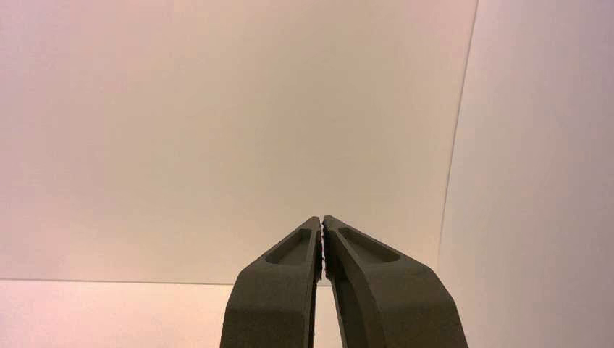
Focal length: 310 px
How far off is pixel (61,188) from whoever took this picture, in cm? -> 49.2 cm
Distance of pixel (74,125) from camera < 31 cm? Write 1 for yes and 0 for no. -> 0
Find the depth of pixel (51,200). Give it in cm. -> 49.6 cm
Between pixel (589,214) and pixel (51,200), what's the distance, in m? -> 0.758 m
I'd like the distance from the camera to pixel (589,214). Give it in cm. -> 35.7 cm
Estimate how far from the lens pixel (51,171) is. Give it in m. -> 0.485 m
